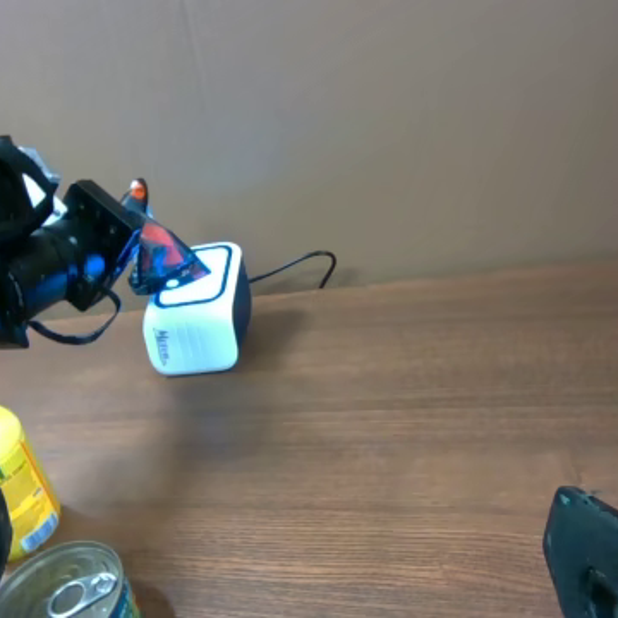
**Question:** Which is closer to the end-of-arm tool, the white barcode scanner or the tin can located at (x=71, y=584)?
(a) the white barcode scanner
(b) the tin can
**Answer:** b

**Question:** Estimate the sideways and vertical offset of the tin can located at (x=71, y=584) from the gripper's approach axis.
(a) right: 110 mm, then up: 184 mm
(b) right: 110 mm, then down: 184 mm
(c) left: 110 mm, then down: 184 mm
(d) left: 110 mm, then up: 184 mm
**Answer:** c

